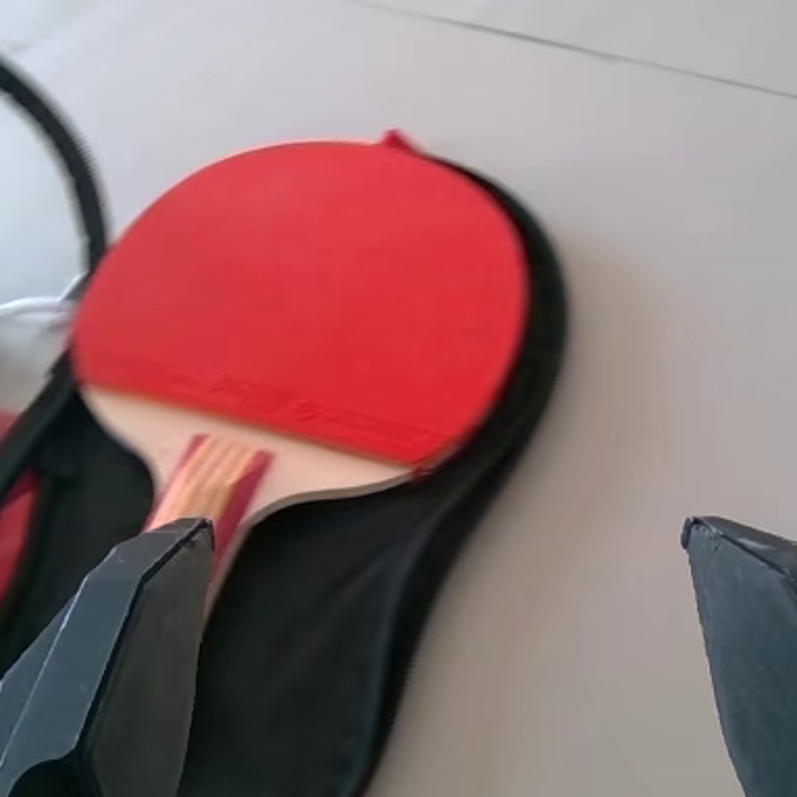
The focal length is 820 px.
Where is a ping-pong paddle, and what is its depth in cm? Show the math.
Pixel: (296, 333)
Edge pixels: (96, 413), (514, 233)
Size in pixels = sqrt((514 - 96)^2 + (413 - 233)^2) = 455 px
True size: about 16.2 cm
Depth = focal length * true size / size in pixels = 820 * 16.2 / 455 = 29.2 cm
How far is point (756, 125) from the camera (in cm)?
34.6
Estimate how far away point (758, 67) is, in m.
0.372
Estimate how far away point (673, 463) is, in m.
0.250
